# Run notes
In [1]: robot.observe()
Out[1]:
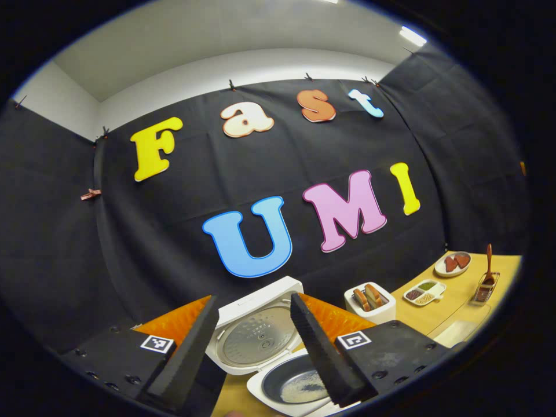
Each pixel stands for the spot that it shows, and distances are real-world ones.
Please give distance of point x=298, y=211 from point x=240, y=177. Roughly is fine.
280 mm

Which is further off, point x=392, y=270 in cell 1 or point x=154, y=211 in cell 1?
point x=392, y=270 in cell 1

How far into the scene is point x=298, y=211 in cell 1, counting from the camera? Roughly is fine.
733 mm

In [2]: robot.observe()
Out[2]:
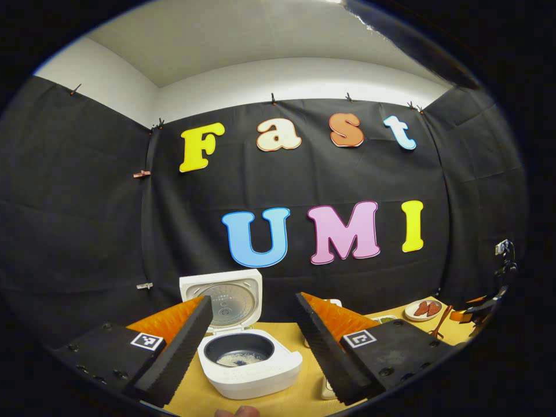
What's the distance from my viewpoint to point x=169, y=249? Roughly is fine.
864 mm

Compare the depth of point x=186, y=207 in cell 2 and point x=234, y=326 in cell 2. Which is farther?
point x=186, y=207 in cell 2

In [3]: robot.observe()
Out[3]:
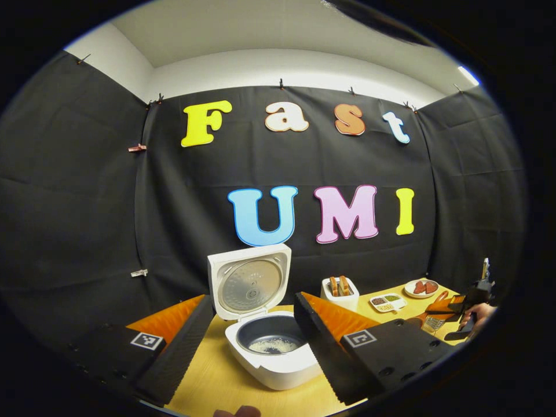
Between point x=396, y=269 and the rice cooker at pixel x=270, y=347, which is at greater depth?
point x=396, y=269

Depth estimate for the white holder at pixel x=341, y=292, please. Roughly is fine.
616 mm

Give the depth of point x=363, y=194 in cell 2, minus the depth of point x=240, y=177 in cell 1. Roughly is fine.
137 mm

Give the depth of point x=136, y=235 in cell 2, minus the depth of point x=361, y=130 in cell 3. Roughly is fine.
-144 mm

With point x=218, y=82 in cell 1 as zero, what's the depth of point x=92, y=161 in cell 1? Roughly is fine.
-252 mm

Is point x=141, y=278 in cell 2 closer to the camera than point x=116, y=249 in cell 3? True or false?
false

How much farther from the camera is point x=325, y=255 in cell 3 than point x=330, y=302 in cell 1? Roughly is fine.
196 mm

